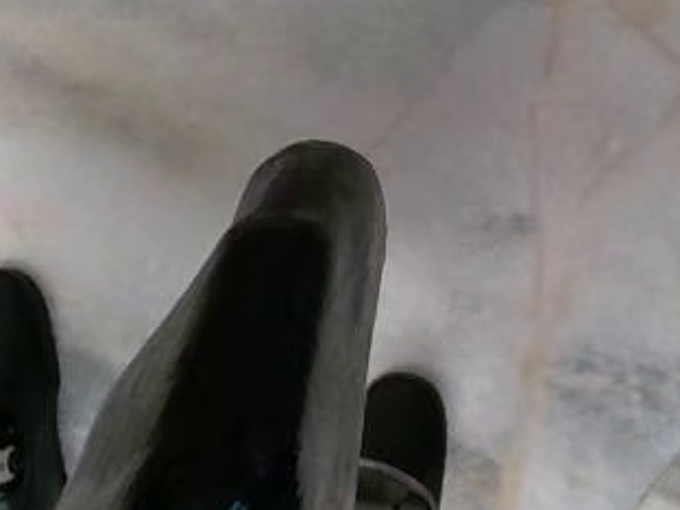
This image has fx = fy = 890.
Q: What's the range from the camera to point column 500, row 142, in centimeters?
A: Approx. 63.9 cm.
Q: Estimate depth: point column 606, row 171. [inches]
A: Approx. 24.8 in.
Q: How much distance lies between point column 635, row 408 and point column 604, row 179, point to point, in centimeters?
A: Approx. 16.5 cm.
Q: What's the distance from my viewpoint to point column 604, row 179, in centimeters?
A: Approx. 62.9 cm.
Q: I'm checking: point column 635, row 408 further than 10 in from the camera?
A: Yes.
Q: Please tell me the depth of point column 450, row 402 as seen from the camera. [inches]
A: Approx. 25.4 in.
